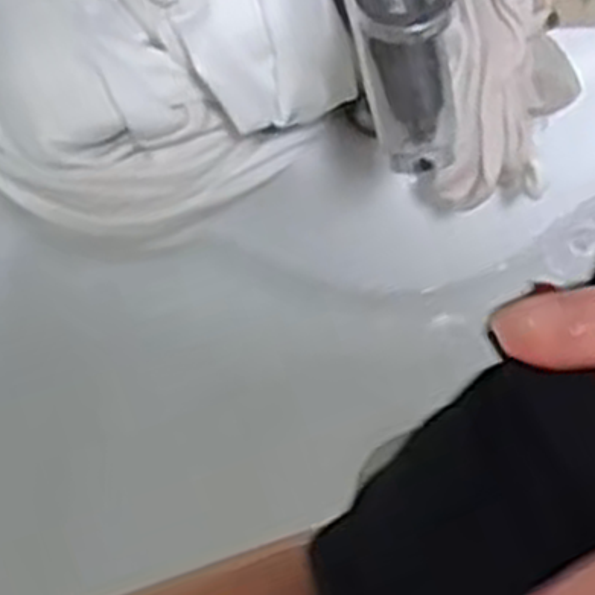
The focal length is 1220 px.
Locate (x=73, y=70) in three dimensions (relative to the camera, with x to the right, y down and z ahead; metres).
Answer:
(-0.087, -0.089, 0.504)

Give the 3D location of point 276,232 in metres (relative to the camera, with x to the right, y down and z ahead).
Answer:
(-0.010, -0.032, 0.612)

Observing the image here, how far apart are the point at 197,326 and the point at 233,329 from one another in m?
0.02

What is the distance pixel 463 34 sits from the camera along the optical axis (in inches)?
19.15

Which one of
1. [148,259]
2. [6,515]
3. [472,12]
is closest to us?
[472,12]

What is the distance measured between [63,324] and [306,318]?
119 millimetres

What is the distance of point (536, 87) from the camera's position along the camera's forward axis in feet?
1.69

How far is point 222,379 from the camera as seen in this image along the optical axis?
0.60 m

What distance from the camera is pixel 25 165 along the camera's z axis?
0.52 m

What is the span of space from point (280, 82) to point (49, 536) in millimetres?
224

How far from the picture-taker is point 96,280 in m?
0.58

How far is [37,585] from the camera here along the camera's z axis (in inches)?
21.37

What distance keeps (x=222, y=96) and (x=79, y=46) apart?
0.194ft

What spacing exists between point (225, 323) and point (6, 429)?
0.384 feet

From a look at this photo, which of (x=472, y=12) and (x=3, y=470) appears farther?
(x=3, y=470)

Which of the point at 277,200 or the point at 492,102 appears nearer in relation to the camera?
the point at 492,102

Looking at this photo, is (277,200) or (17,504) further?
(277,200)

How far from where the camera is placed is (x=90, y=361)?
0.58 m

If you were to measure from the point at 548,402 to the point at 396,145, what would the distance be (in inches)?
9.00

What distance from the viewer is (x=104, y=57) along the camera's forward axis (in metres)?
0.50

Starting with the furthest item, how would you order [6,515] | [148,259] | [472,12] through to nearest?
[148,259] → [6,515] → [472,12]

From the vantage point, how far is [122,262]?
591 millimetres

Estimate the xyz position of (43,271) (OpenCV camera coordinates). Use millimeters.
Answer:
(-114, -11, 574)
